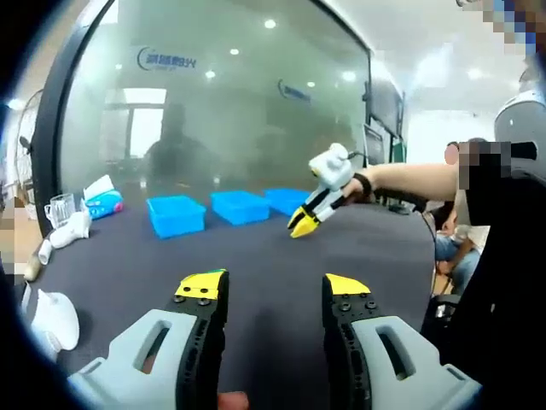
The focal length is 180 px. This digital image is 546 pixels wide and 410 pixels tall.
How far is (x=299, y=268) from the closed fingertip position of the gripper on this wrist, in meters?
0.164

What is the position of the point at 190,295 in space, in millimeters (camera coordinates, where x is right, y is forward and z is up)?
(-44, 74, -48)

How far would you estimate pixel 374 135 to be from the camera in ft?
2.903

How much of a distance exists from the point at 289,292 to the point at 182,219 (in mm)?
252

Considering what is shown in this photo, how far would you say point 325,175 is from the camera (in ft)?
1.135

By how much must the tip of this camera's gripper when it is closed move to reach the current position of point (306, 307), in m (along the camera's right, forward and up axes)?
(0.037, 0.063, -0.077)

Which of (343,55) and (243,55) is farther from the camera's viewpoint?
(343,55)

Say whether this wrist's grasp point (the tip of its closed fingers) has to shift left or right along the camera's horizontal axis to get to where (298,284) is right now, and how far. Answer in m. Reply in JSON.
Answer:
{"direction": "right", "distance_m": 0.031}

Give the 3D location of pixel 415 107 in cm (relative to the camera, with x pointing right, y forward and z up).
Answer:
(185.5, 167.9, 125.3)

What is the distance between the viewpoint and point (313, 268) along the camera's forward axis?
0.273 meters

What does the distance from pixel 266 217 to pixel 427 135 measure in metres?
2.543

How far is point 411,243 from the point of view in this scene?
365mm

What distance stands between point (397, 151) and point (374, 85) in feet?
2.287

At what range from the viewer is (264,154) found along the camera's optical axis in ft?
2.580

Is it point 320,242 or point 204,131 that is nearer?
point 320,242

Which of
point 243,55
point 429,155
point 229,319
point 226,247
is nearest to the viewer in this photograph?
point 229,319

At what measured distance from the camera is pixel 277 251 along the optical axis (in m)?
0.327

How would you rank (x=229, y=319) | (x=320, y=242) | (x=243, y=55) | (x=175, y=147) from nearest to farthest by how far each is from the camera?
(x=229, y=319) → (x=320, y=242) → (x=175, y=147) → (x=243, y=55)

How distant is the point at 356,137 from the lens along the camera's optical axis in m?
1.280

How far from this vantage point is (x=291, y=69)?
2.497 feet

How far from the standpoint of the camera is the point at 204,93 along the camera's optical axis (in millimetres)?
548

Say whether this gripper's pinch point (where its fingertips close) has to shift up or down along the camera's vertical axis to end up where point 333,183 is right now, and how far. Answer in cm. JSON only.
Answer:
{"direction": "up", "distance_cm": 8.3}

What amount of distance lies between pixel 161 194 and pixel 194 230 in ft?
0.994

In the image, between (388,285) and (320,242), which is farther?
(320,242)

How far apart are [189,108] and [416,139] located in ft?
8.511

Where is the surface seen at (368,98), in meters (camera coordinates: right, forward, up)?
(0.419, 0.671, 0.470)

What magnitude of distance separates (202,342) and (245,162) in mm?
729
